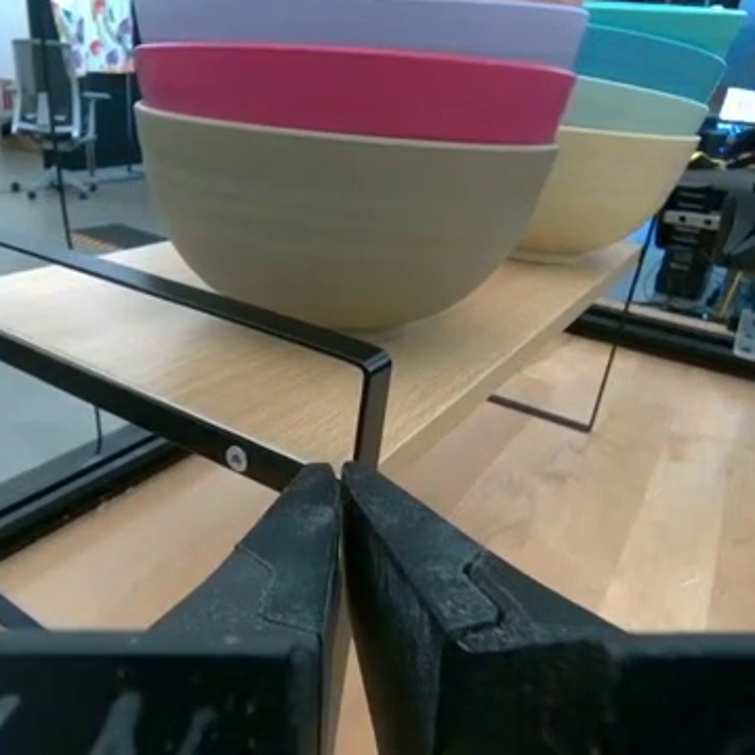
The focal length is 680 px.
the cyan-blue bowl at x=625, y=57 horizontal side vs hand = Right.
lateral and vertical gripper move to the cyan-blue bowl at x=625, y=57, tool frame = 156 mm right, 92 mm up.
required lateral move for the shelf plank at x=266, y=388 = Left.
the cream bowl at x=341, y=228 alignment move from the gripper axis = 8 mm right, 30 mm up.
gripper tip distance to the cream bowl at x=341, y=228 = 111 mm.
